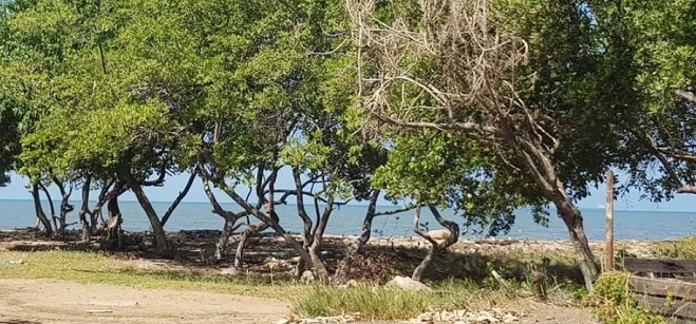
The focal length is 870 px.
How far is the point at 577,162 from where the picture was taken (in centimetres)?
1826

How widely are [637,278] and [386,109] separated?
311 inches

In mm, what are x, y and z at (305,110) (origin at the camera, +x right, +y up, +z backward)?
(-1042, 1274, -21317)

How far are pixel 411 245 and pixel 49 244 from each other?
1422 centimetres

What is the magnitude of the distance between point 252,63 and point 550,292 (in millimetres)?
9793

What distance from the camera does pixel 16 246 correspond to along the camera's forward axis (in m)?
31.4

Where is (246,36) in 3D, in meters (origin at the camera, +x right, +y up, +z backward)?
(-2.56, 3.17, -21.78)

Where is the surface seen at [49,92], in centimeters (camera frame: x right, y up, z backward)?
(-863, 201, -2464)

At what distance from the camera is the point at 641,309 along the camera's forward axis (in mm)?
7970

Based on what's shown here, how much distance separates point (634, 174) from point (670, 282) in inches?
483

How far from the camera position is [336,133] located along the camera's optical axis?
2085cm

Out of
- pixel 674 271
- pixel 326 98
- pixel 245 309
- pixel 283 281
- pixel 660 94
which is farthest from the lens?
pixel 283 281

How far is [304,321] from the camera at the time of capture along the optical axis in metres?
11.8

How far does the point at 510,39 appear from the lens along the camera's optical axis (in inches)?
555

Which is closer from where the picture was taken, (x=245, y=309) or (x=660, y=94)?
(x=660, y=94)

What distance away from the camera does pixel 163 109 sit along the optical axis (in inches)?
829

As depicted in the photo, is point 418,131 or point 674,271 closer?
point 674,271

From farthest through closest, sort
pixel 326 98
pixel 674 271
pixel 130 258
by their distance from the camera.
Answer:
1. pixel 130 258
2. pixel 326 98
3. pixel 674 271

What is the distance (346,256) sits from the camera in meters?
23.1

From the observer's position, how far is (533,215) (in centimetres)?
1896

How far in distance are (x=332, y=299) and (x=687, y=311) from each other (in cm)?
555

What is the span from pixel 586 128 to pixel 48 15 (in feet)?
52.0
